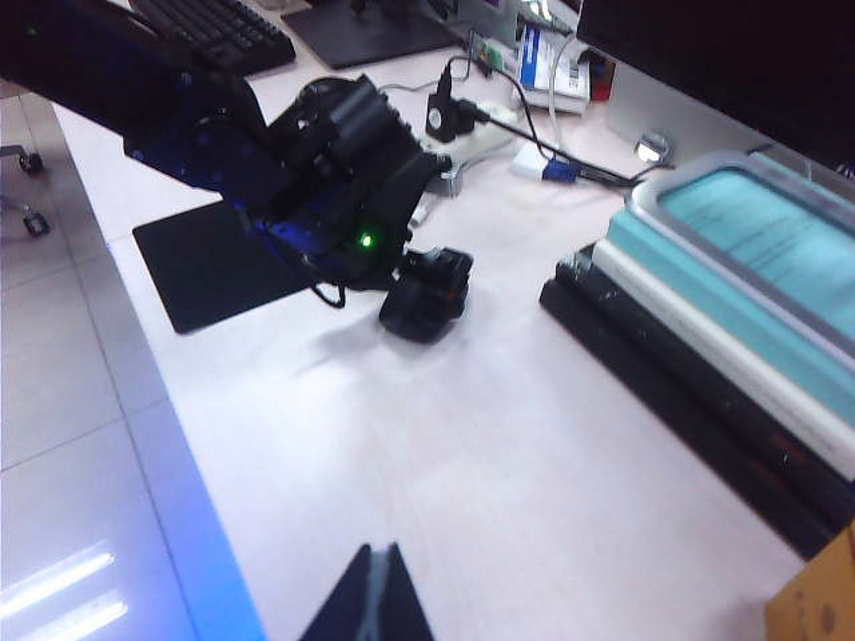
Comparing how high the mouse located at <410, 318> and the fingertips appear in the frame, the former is higher.
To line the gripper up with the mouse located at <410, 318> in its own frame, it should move 19 mm to the left and 182 mm down.
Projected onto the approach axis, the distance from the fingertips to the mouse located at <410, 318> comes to 368 mm.
